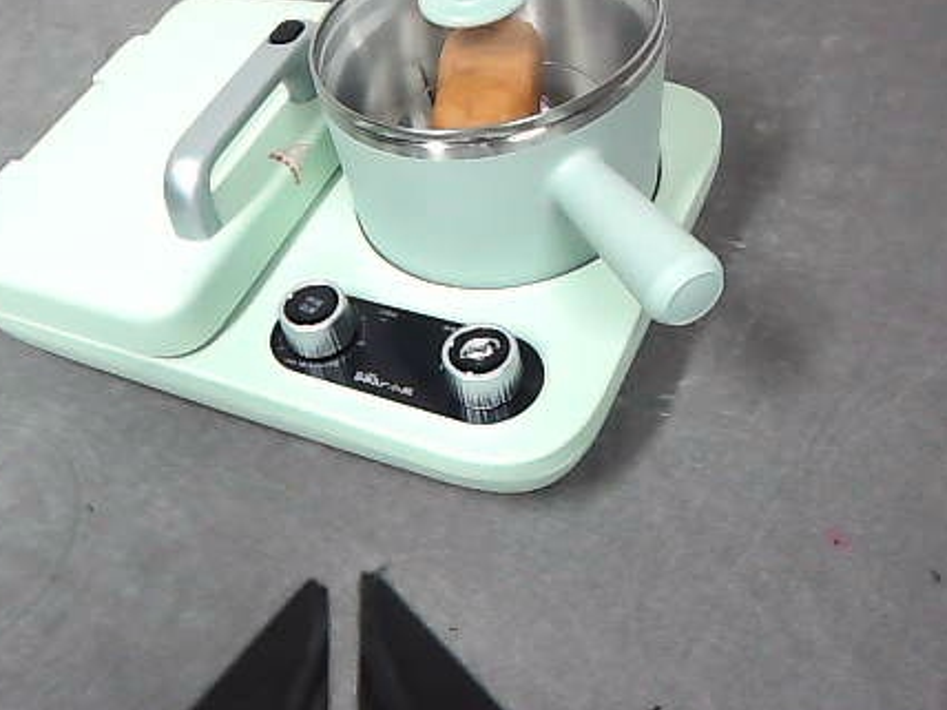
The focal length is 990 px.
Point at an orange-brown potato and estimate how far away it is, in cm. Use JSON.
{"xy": [490, 65], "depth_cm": 43.9}
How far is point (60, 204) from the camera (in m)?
0.535
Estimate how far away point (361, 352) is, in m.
0.463
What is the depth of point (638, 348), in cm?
45.7
